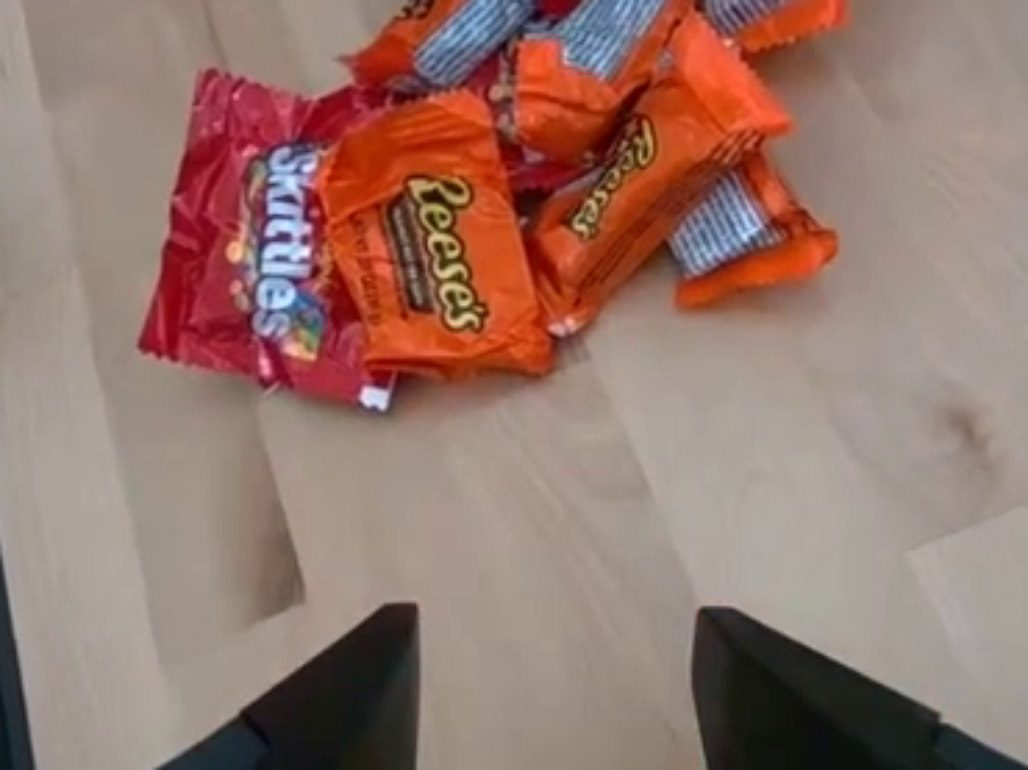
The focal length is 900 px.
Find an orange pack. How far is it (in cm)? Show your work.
Position in the image: (412, 190)
Edge pixels: (392, 113), (460, 374)
Size in the image = √((460 − 392)² + (374 − 113)²) = 270 px
True size ≈ 7.1 cm
Distance from the camera = focal length × true size ÷ size in the image = 900 × 7.1 ÷ 270 = 23.7 cm
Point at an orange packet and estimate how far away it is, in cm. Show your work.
Position in the image: (745, 246)
Edge pixels: (679, 305), (798, 200)
Size in the image = √((798 − 679)² + (305 − 200)²) = 159 px
True size ≈ 3.8 cm
Distance from the camera = focal length × true size ÷ size in the image = 900 × 3.8 ÷ 159 = 21.5 cm
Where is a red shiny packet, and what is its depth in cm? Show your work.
Position in the image: (254, 318)
Edge pixels: (261, 385), (320, 99)
Size in the image = √((320 − 261)² + (385 − 99)²) = 292 px
True size ≈ 8.6 cm
Distance from the camera = focal length × true size ÷ size in the image = 900 × 8.6 ÷ 292 = 26.5 cm
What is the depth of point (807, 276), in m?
0.23
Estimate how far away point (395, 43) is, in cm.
25.1
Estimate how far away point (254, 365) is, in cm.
25.6
